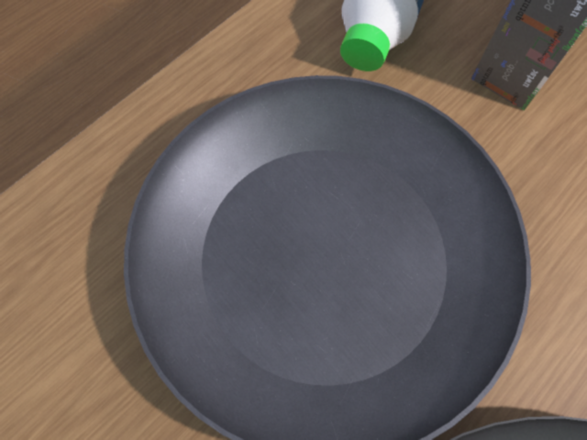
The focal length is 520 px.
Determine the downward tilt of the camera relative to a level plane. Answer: 69°.
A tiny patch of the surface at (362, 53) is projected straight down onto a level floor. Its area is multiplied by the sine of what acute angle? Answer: 0°.
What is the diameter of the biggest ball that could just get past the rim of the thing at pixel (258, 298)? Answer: 21.8 cm.
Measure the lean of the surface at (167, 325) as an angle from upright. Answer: 52°.
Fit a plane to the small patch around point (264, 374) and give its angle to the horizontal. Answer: 27°.
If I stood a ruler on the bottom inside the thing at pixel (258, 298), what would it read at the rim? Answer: 2.9 cm.
